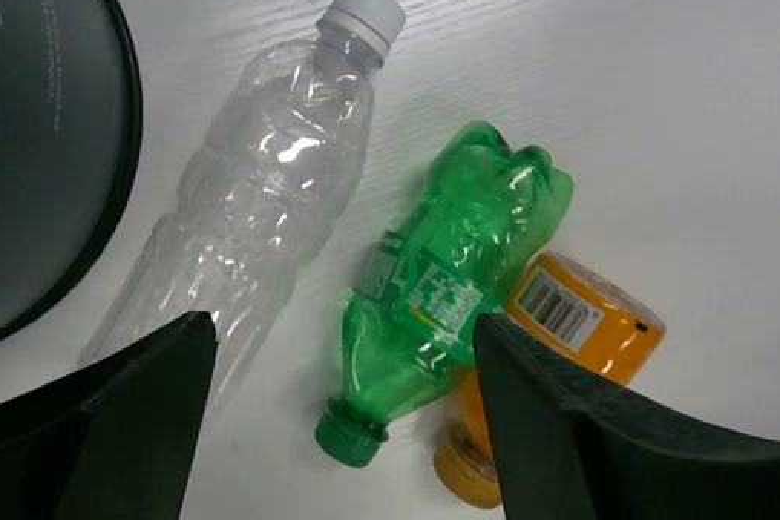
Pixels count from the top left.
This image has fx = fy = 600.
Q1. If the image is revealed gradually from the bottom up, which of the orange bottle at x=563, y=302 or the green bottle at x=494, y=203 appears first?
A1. the orange bottle

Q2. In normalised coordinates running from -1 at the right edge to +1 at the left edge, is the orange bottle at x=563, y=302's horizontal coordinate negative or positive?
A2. negative

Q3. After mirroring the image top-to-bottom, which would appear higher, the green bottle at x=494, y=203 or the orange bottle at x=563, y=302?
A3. the orange bottle

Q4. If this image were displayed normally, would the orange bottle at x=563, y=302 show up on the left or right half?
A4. right

